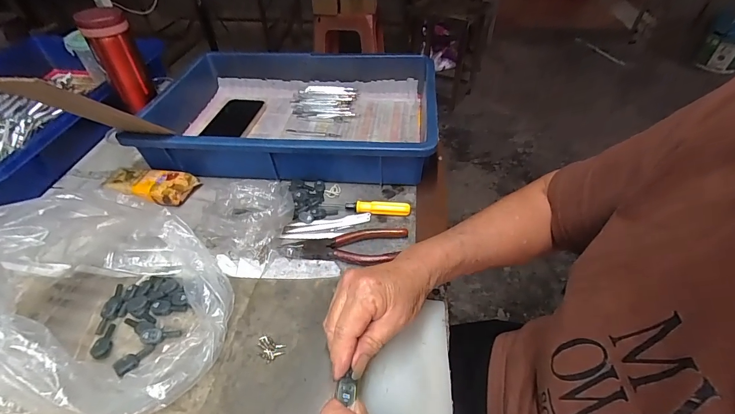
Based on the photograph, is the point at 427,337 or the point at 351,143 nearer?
the point at 427,337

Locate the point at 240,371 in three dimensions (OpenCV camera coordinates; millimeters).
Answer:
(-116, 151, 327)

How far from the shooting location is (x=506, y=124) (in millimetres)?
1603

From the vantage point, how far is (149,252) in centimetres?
38.3

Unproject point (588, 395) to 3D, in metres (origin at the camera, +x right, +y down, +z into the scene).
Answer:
(0.141, 0.121, 0.228)

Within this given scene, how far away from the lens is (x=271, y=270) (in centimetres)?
40.8

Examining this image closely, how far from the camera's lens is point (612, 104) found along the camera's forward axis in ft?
5.38

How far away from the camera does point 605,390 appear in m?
0.22

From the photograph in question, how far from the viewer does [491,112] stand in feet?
5.44

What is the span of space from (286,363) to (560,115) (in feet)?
5.61

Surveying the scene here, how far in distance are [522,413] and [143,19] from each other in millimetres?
2233

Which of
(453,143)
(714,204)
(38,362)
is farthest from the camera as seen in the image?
(453,143)

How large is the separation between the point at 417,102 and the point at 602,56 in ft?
5.63

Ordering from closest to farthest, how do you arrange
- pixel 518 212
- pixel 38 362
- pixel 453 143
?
pixel 38 362
pixel 518 212
pixel 453 143

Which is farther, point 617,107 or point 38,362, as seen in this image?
point 617,107

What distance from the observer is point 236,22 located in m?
2.08

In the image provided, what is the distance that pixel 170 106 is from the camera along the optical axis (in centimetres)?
57.4

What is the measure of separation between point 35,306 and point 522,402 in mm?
491

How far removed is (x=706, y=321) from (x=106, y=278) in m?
0.52

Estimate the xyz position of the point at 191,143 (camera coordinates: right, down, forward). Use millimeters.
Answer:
(-228, -82, 461)

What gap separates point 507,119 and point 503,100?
0.15 m

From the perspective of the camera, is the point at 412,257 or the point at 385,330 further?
the point at 412,257

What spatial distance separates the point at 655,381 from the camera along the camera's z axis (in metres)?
0.20
